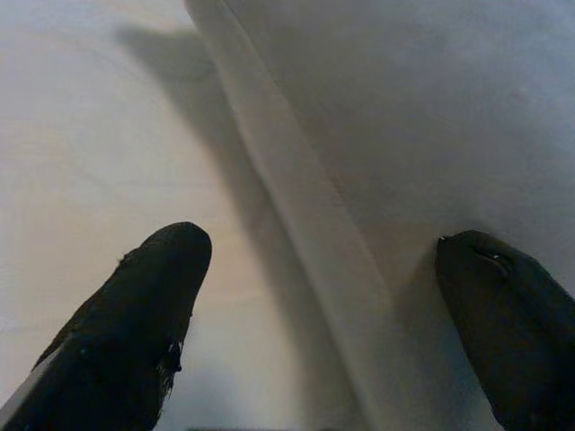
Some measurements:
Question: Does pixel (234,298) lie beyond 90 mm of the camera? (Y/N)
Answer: Y

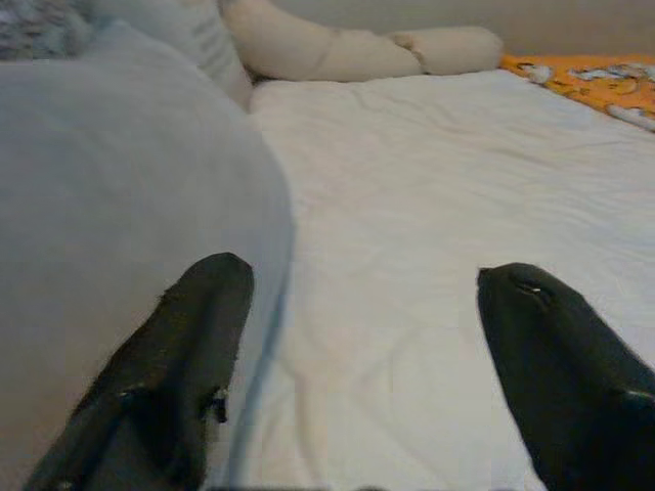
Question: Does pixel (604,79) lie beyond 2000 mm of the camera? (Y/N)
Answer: N

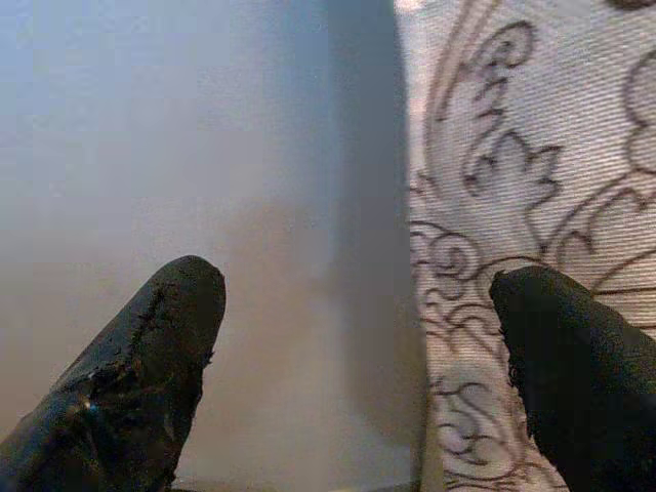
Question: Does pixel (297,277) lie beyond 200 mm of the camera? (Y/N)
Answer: Y

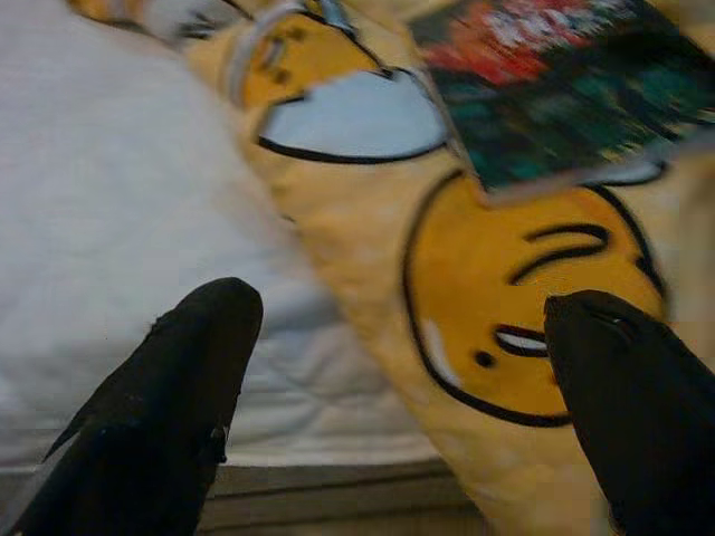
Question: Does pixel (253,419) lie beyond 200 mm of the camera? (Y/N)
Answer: Y

